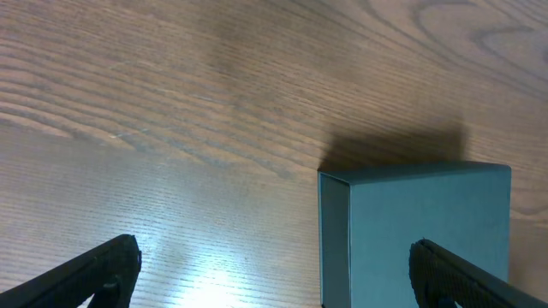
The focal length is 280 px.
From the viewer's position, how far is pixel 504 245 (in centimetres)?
31.8

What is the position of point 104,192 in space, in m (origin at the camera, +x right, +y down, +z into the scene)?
(-0.182, 0.041, 0.293)

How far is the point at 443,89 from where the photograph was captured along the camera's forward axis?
38.3 cm

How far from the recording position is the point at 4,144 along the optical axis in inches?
10.59

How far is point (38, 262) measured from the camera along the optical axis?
283 mm

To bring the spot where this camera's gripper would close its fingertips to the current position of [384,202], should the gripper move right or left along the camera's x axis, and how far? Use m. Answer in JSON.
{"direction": "right", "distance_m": 0.110}

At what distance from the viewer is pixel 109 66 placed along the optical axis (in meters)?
0.285

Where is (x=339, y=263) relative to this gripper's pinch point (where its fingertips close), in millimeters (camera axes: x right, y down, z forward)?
(69, 83, 202)

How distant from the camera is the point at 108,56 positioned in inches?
11.20

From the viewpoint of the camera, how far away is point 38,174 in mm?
277

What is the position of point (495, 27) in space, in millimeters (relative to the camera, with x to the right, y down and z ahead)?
(315, -182, 396)

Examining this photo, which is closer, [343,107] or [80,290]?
[80,290]

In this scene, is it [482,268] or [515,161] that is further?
[515,161]

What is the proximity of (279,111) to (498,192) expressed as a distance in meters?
0.265

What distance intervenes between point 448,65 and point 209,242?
0.392 metres

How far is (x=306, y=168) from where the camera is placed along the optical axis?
344 mm

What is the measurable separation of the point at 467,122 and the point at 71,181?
19.85 inches

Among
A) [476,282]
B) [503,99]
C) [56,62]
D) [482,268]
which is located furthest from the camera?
[503,99]

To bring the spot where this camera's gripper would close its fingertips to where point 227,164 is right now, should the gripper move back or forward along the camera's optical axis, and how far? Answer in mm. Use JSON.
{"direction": "forward", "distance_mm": 226}

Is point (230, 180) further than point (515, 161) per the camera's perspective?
No

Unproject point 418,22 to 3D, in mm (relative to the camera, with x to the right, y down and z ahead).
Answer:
(188, -175, 366)

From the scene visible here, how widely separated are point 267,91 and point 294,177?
108 millimetres

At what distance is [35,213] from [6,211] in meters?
0.024

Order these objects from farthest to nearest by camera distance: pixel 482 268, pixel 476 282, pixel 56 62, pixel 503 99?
1. pixel 503 99
2. pixel 482 268
3. pixel 56 62
4. pixel 476 282

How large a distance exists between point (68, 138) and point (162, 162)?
9.4 centimetres

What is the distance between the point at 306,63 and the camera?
0.334 meters

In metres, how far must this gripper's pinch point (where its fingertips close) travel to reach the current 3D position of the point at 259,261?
0.262
